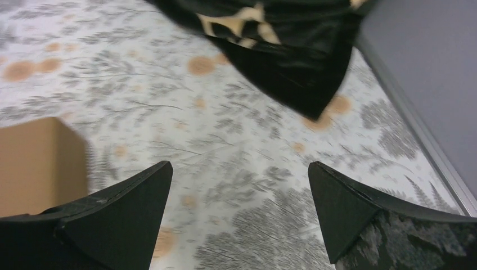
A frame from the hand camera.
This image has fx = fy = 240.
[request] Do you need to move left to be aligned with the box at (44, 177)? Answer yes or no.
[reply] Yes
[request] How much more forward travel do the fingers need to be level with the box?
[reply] 1.2 inches
